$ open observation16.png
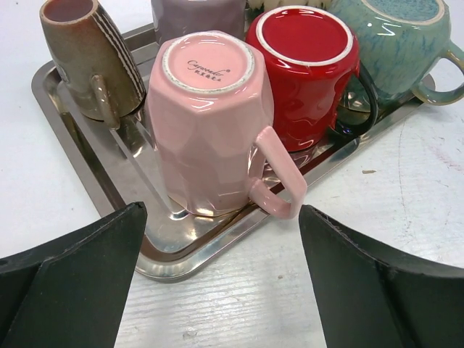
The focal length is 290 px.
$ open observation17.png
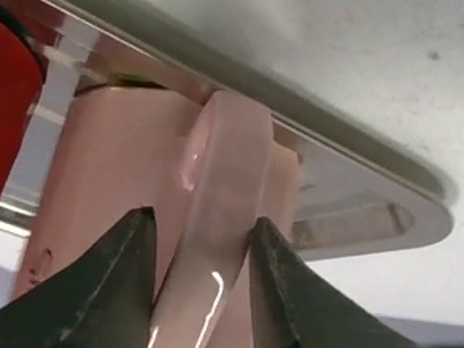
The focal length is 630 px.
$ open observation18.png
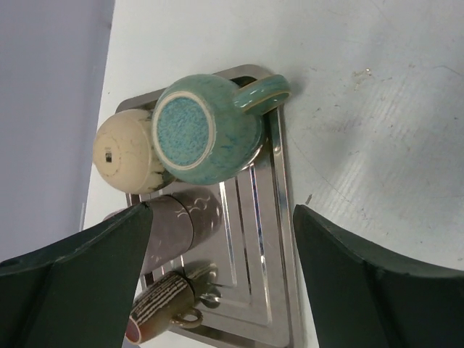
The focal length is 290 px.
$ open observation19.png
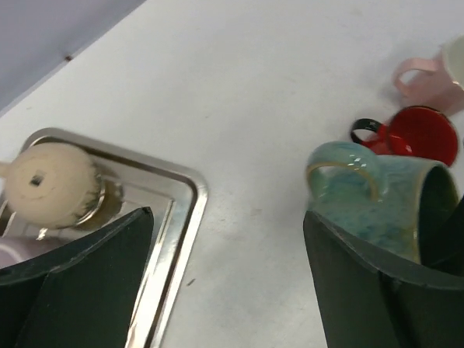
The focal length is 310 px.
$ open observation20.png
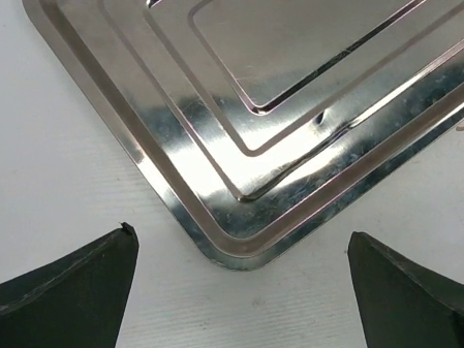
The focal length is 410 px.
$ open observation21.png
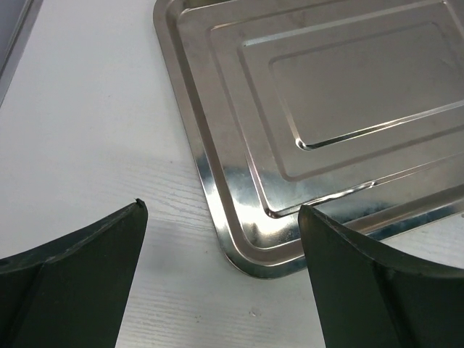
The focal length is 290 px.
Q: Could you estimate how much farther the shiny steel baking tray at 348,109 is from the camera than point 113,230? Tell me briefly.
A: 13.4 cm more distance.
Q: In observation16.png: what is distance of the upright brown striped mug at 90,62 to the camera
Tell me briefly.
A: 21.7 cm.
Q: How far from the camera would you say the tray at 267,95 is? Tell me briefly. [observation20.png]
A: Depth: 28.5 cm.
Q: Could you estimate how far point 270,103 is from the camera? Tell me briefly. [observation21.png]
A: 24.0 cm or so.
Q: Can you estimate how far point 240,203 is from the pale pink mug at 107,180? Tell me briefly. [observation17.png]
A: Somewhere around 4.6 cm.
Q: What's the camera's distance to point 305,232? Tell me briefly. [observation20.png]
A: Around 27.6 cm.
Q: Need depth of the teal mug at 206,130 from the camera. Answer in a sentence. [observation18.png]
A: The teal mug at 206,130 sits about 24.0 cm away.
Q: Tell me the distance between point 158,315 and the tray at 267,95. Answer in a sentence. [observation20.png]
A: It's about 17.0 cm.
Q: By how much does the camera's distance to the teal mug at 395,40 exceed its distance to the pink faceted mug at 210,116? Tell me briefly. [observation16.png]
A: 8.3 cm.
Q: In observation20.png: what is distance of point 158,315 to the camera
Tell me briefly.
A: Roughly 27.9 cm.
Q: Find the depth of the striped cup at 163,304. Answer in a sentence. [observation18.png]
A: The camera is 36.5 cm from the striped cup at 163,304.
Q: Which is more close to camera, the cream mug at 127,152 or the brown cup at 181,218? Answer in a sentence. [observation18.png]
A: The cream mug sits closer.
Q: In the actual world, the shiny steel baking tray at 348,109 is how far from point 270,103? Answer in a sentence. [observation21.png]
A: My estimate is 6.8 cm.
